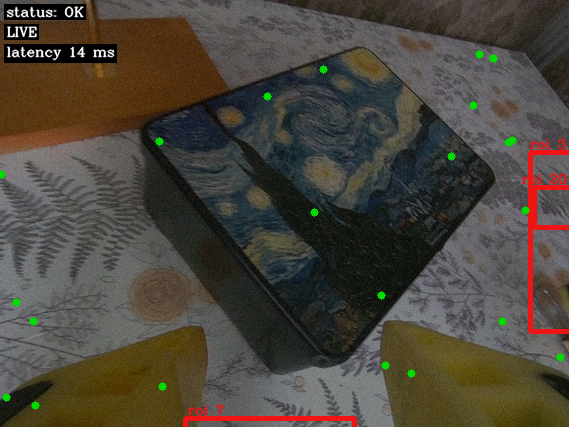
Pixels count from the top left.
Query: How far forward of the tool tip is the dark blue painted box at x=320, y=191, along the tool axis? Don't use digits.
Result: one hundred forty millimetres
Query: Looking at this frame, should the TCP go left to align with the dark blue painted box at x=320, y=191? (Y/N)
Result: N
